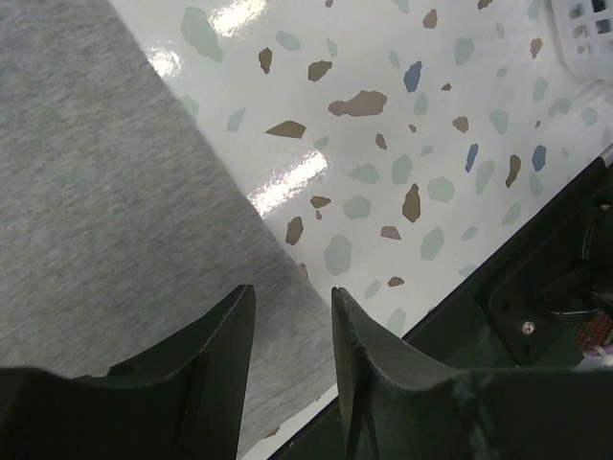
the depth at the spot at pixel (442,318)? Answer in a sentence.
From the viewpoint of this photo, the spot at pixel (442,318) is 223 mm away.

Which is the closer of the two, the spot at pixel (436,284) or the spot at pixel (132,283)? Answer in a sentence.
Of the spot at pixel (436,284) and the spot at pixel (132,283), the lower depth value goes to the spot at pixel (132,283).

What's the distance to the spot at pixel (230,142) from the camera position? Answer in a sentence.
The spot at pixel (230,142) is at a depth of 164 mm.

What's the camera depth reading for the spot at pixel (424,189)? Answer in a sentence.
The distance between the lens and the spot at pixel (424,189) is 204 mm.

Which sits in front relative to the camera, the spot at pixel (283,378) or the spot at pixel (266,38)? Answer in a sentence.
In the comparison between the spot at pixel (283,378) and the spot at pixel (266,38), the closer to the camera is the spot at pixel (266,38).

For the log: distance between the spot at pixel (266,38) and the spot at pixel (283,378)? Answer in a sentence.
From the spot at pixel (266,38) to the spot at pixel (283,378) it is 163 mm.

